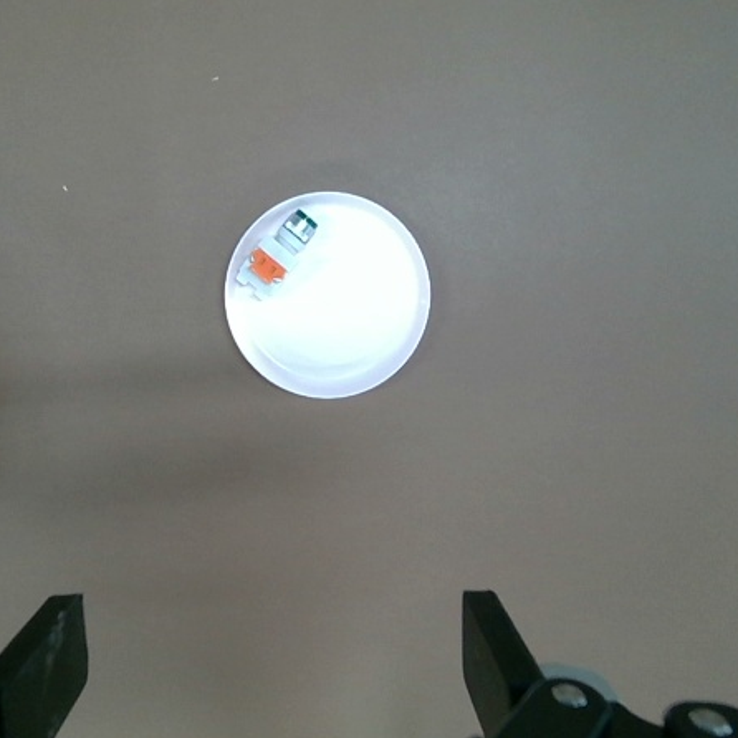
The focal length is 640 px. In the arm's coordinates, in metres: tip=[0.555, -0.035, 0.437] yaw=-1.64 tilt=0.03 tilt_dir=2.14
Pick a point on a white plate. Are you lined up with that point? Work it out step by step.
White plate: at (343, 320)
Spot straight below the gripper: (312, 372)
Error right in the picture ~ 0.029 m
Error up in the picture ~ 0.048 m
Picture right, in the arm's axes = (cos(yaw), sin(yaw)) = (cos(-1.64), sin(-1.64)) = (-0.069, -0.998)
Picture up, in the arm's axes = (-sin(yaw), cos(yaw)) = (0.998, -0.069)
Move = error right * picture right + error up * picture up = 0.029 * (-0.069, -0.998) + 0.048 * (0.998, -0.069) = (0.046, -0.032) m
Goal = tip + move = (0.555, -0.035) + (0.046, -0.032) = (0.601, -0.067) m
Length of the move = sqrt(0.046**2 + (-0.032)**2) = 0.056 m
Lined up (within 0.02 m)? 0.056 >= 0.02, so no
